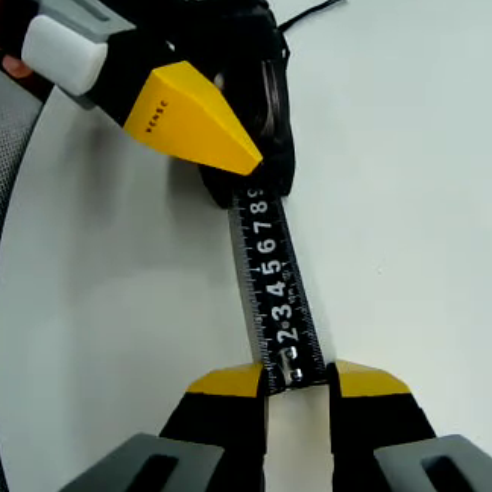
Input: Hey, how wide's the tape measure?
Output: Around 0.024 m, I'd say.
